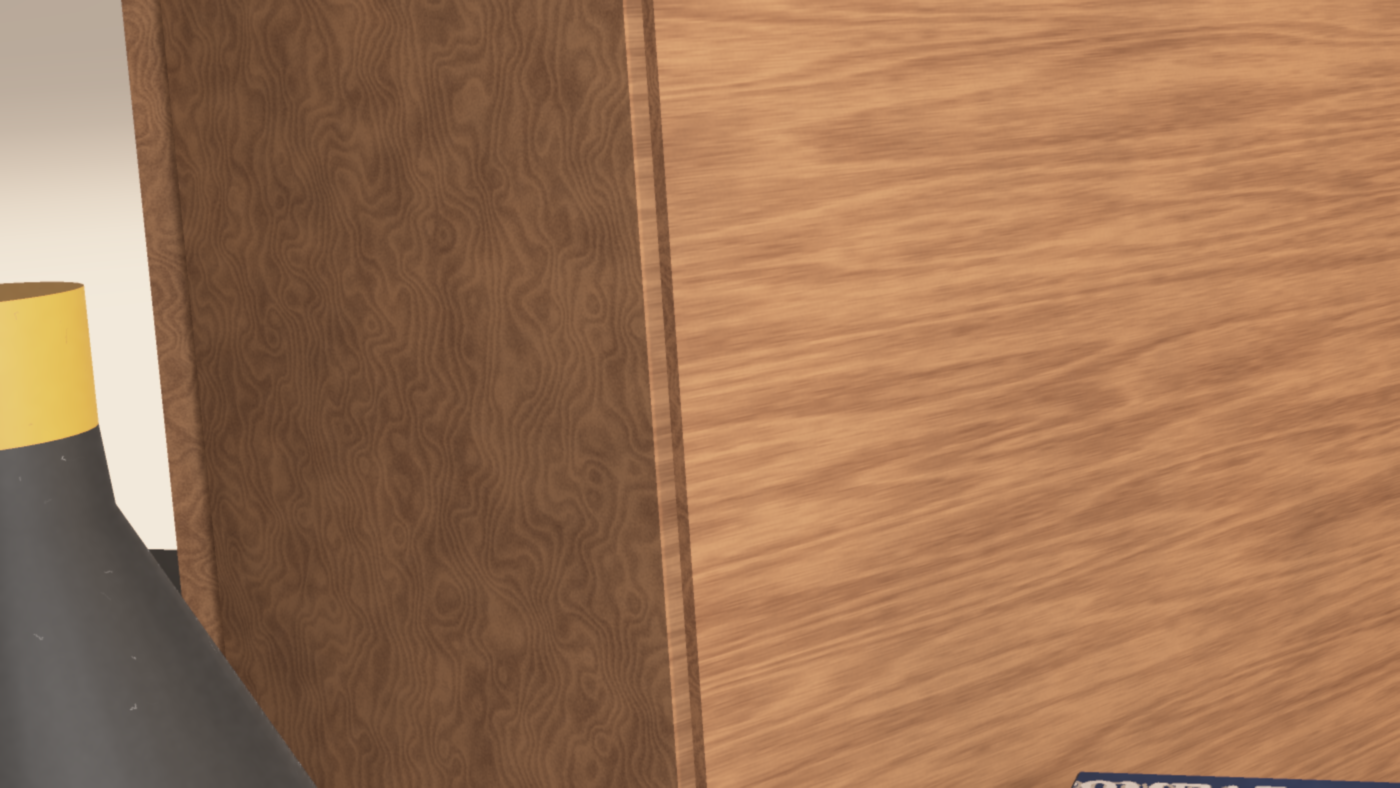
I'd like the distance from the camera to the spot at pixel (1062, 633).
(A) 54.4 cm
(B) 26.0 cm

A

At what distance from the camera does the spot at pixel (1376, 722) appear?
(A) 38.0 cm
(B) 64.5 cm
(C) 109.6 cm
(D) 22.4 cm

B

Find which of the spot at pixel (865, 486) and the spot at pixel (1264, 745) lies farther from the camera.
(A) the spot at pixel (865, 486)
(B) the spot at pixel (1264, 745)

B

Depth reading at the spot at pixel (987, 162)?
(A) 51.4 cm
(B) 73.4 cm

A

